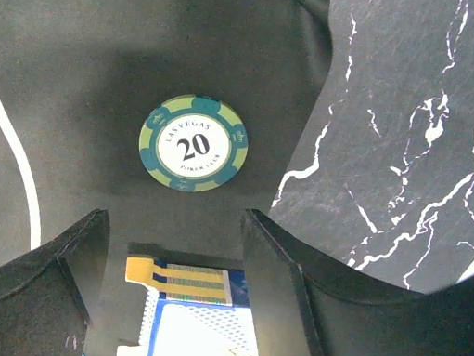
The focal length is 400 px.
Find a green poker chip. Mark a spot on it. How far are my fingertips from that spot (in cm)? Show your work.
Where the fingertips would meet: pixel (174, 215), depth ~ 14.9 cm
Green poker chip: pixel (194, 136), depth ~ 14.7 cm
Ahead = object depth - fingertip depth = 14.7 - 14.9 = -0.2 cm
Right of the fingertips ~ 0.7 cm
Down from the fingertips ~ -2.9 cm
Total distance = sqrt(ahead**2 + right**2 + down**2) = sqrt((-0.2)**2 + 0.7**2 + (-2.9)**2) = 3.0 cm
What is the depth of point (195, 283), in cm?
17.5
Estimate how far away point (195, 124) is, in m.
0.145
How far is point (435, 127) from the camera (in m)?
0.147
